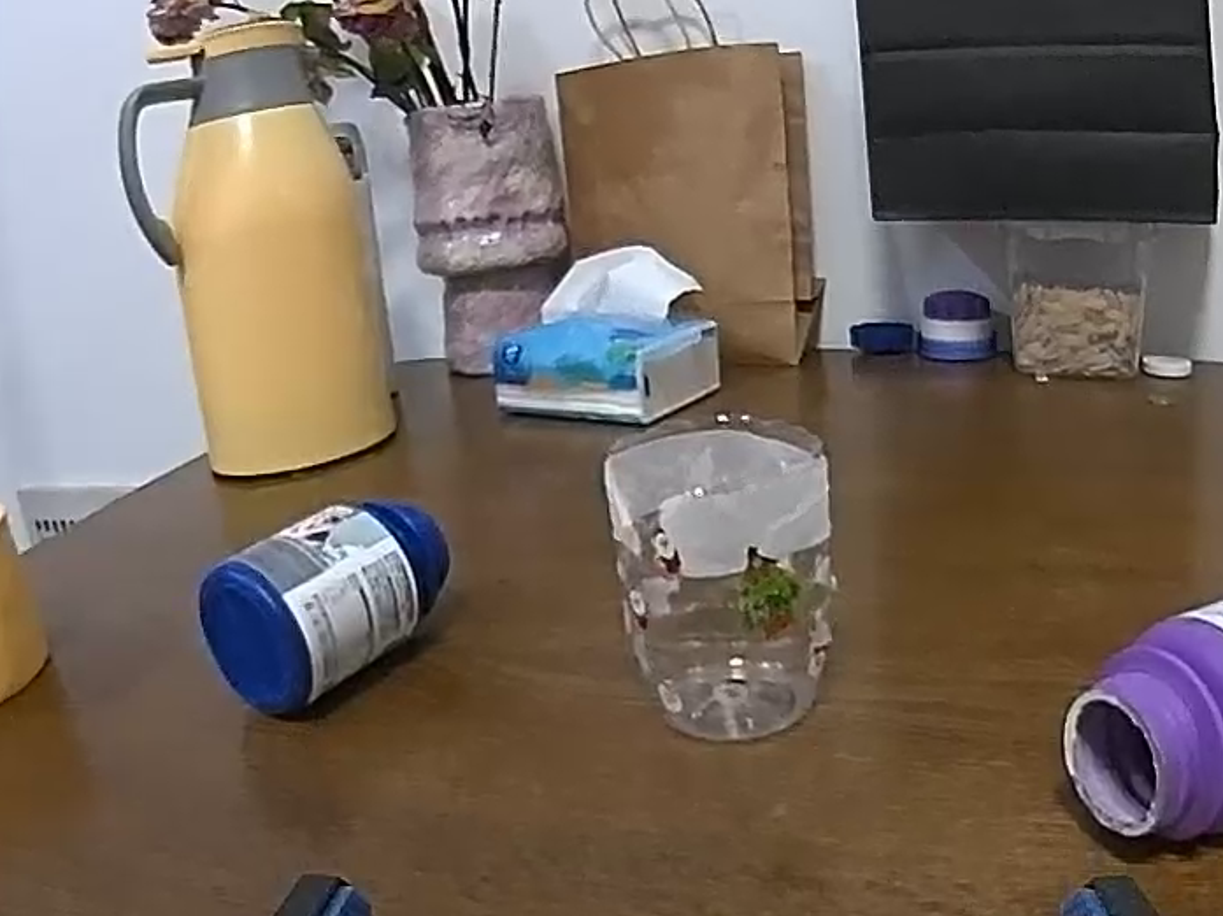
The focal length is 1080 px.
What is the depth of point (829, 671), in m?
0.39
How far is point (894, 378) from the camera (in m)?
0.79
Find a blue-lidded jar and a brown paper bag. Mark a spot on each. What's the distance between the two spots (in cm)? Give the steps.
Blue-lidded jar: at (339, 586), depth ≈ 38.0 cm
Brown paper bag: at (679, 144), depth ≈ 81.7 cm
Offset across the image ≈ 37.5 cm
Depth offset = 81.7 − 38.0 = 43.7 cm
Straight-line distance = √(offset across the image² + depth offset²) = √(37.5² + 43.7²) = 57.6 cm
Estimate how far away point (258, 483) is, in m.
0.68
